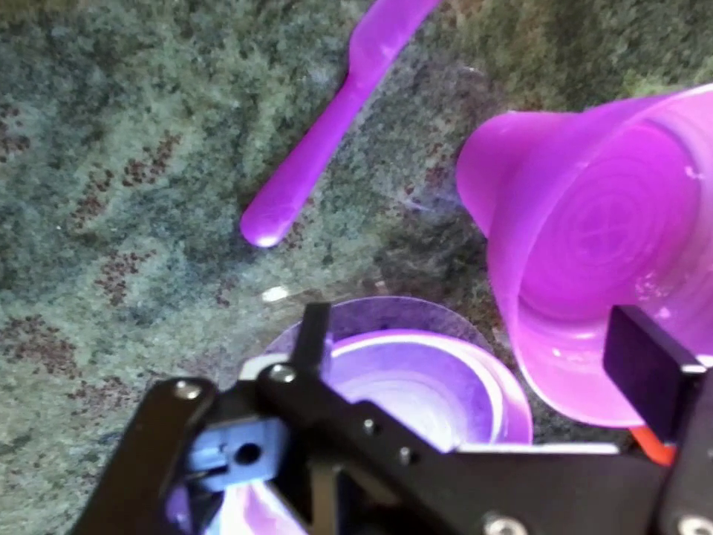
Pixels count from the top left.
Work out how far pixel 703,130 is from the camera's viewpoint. Around 19.0cm.
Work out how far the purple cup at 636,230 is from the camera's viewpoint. Around 21.3cm.
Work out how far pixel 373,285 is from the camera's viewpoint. Around 30.1cm.
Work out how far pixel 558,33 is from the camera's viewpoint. Around 26.4cm.
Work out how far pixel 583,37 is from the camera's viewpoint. Around 26.7cm.
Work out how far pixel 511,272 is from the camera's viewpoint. Around 16.2cm.
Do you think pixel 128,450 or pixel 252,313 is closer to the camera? Pixel 128,450.
